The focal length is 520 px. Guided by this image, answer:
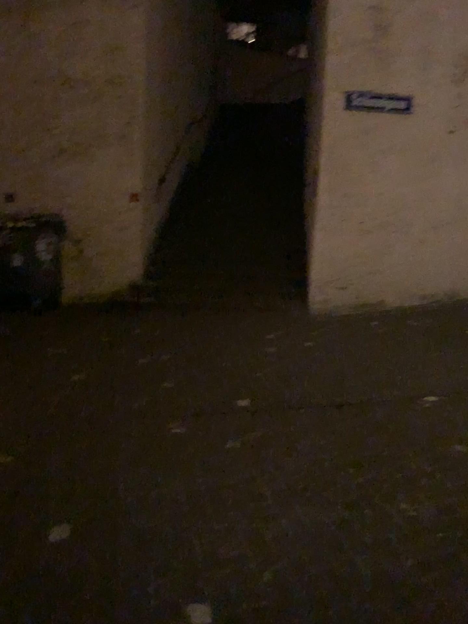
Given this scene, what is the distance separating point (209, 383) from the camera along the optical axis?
4.61 metres

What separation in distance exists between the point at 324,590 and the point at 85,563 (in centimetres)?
98

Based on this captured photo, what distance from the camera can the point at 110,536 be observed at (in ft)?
7.71

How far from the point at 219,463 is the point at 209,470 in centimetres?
11

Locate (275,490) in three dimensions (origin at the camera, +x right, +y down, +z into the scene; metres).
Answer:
(0.23, 0.99, 2.78)

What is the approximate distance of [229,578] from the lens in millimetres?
2061

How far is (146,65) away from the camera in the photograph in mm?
2291

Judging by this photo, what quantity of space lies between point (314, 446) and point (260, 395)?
3.46 feet

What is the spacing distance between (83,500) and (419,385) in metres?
2.95

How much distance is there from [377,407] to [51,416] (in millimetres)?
2470

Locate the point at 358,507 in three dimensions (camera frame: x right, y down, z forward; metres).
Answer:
(0.63, 1.01, 2.61)

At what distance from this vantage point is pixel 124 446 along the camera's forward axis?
336 cm

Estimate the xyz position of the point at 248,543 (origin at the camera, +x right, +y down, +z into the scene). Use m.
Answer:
(0.07, 1.06, 2.30)

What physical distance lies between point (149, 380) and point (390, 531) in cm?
272

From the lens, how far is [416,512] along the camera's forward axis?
256cm

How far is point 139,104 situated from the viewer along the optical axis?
2.24m

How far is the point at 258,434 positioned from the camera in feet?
11.6

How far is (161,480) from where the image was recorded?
9.49 feet
